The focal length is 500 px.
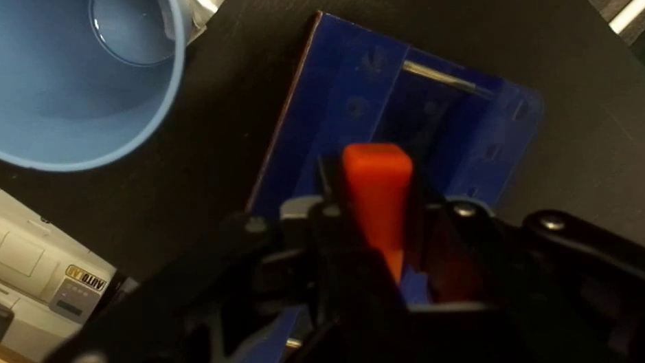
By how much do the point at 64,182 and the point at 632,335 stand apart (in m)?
0.34

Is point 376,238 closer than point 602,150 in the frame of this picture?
Yes

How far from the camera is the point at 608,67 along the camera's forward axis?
1.139ft

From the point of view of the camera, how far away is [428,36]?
0.34 m

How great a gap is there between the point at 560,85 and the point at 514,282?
0.961ft

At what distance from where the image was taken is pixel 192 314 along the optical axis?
0.09 m

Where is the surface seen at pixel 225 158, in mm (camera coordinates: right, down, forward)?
(-69, -16, 351)

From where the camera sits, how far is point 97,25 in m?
0.30

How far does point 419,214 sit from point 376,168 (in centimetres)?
1.9

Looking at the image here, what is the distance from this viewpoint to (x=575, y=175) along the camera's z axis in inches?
14.62

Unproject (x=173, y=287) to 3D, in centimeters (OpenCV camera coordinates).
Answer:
(-2.8, 2.0, 9.5)

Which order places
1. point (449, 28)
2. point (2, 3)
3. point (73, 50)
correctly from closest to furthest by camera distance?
point (2, 3), point (73, 50), point (449, 28)

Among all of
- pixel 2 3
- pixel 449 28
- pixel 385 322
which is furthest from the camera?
pixel 449 28

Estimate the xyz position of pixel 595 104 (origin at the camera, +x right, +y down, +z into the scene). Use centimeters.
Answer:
(18.4, -5.2, 35.5)

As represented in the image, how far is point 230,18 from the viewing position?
1.068ft

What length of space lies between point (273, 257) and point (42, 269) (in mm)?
1204

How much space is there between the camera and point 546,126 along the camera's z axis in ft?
1.18

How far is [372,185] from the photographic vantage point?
0.15 metres

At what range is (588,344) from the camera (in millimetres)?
79

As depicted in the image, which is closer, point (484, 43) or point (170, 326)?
point (170, 326)

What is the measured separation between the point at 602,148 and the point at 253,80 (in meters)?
0.25

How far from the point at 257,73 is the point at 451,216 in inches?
9.24

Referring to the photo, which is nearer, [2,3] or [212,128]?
[2,3]
